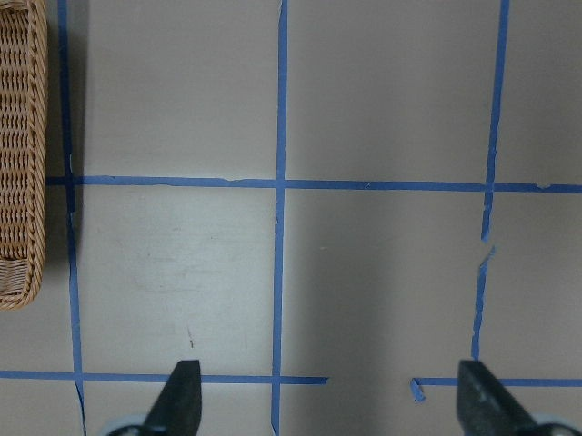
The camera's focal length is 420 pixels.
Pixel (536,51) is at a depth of 0.464 metres.
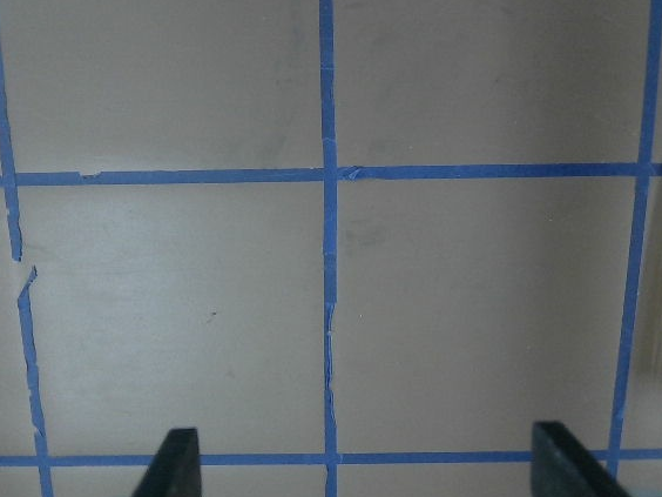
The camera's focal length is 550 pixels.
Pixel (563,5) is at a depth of 0.390 metres.
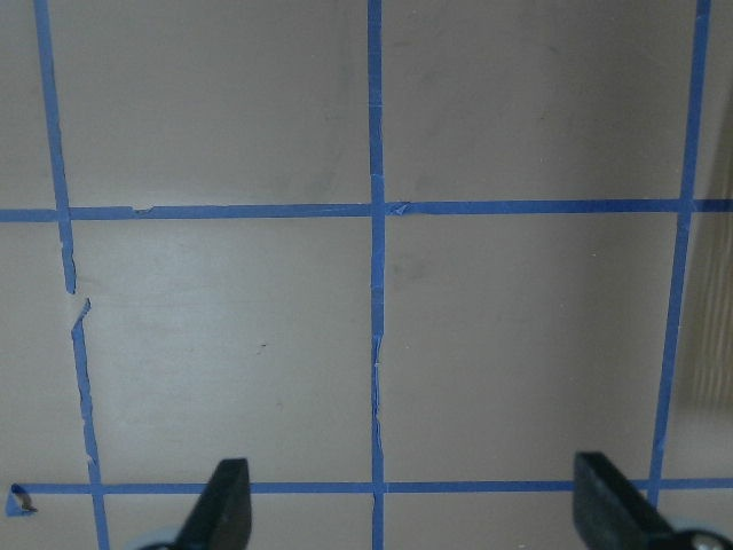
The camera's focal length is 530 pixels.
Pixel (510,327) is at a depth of 0.431 metres.
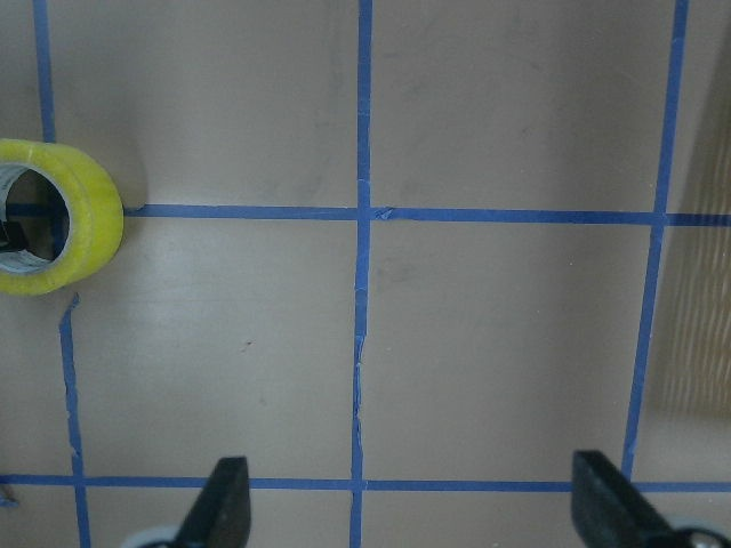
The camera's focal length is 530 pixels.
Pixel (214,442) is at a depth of 0.461 metres.
